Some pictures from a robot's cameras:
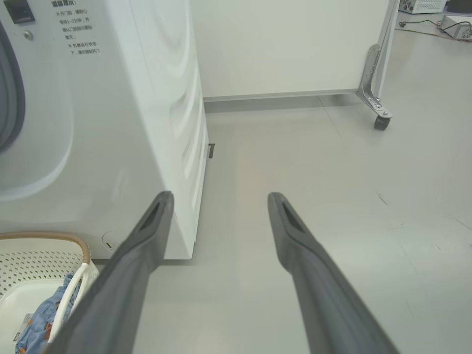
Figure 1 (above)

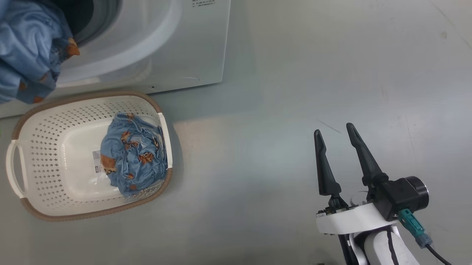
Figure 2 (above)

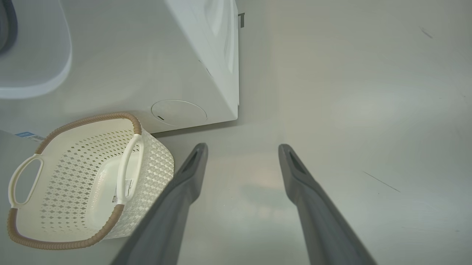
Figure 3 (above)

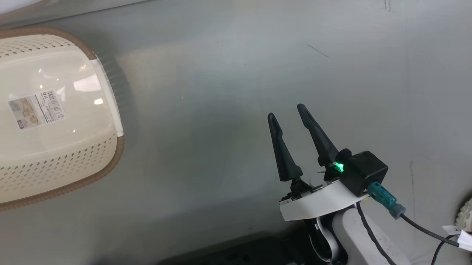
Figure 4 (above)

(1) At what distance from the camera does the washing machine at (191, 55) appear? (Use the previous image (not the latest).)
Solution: 10.1 inches
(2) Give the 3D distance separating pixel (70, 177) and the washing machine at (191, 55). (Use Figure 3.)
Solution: 17.9 inches
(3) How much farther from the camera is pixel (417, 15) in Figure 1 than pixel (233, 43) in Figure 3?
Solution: 87.5 inches
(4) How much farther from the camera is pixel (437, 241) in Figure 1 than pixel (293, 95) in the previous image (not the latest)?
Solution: 4.3 inches
